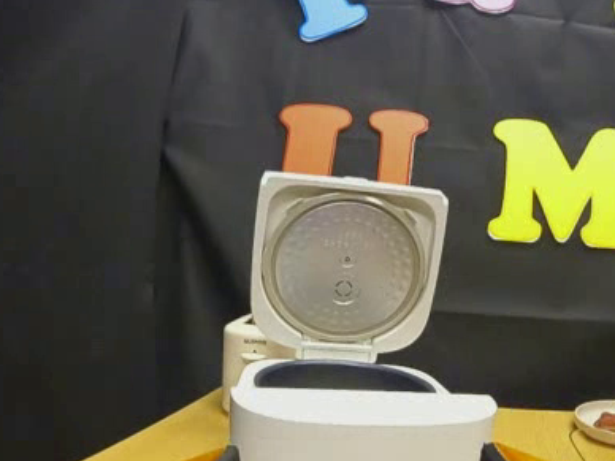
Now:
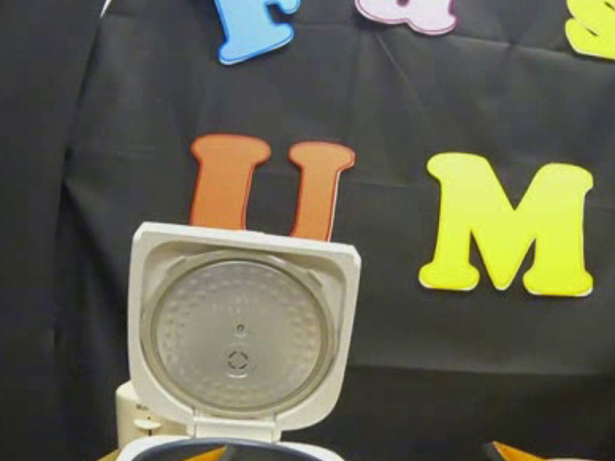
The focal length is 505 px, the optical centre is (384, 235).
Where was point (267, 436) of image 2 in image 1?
[364, 357]
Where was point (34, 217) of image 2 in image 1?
[133, 181]
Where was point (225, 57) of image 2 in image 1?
[306, 35]
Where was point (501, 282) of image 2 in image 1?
[561, 236]
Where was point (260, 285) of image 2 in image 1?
[366, 222]
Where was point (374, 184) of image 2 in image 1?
[446, 147]
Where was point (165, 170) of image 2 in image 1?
[256, 136]
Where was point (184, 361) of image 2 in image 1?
[298, 291]
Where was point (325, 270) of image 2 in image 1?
[419, 209]
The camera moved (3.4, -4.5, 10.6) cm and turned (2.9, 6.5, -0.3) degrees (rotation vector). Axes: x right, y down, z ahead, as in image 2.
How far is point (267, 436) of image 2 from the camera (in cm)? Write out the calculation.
Match in image 1: (364, 357)
Lens distortion: too large to triangulate
Depth by eye: about 48.8 cm
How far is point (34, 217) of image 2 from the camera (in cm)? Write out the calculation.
Match in image 1: (133, 181)
Lens distortion: too large to triangulate
Depth by eye: about 78.4 cm
